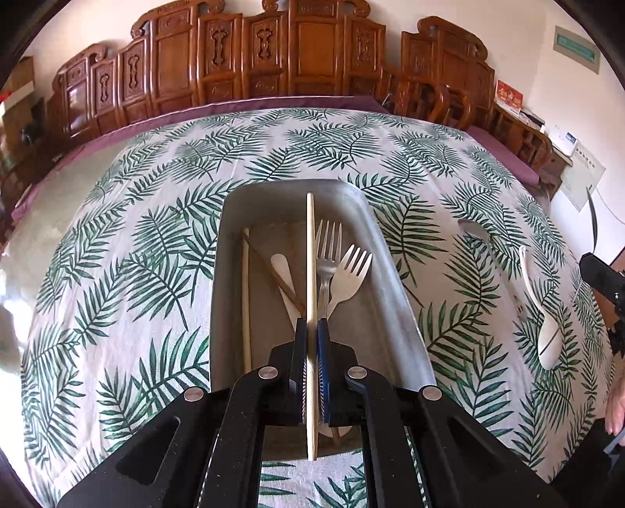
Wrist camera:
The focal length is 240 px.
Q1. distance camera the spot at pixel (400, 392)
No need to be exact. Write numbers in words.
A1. seven centimetres

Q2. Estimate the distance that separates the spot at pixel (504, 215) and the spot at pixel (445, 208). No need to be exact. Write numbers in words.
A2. fourteen centimetres

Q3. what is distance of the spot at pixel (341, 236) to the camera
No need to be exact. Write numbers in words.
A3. twenty-three centimetres

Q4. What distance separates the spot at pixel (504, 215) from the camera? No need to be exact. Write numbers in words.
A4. thirty centimetres

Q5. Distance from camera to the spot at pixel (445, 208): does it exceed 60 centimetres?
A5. no

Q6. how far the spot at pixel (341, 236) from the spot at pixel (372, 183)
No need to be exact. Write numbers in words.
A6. twelve centimetres

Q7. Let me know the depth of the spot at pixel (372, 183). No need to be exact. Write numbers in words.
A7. thirty-one centimetres

